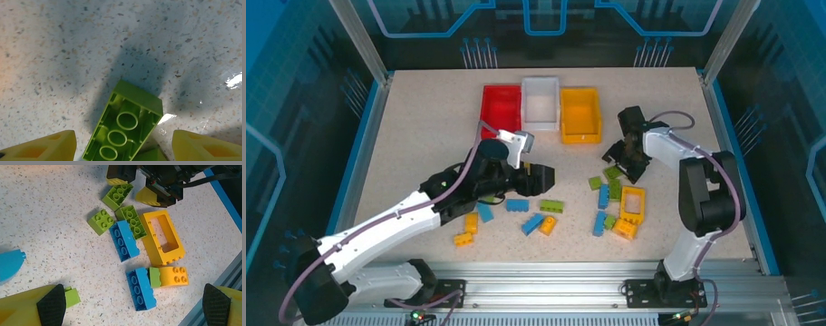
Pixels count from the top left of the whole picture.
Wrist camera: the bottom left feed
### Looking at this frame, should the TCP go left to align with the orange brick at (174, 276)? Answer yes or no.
no

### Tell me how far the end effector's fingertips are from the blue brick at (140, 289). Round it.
Something like 0.25 metres.

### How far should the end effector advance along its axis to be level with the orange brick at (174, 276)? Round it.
Looks like 0.21 metres.

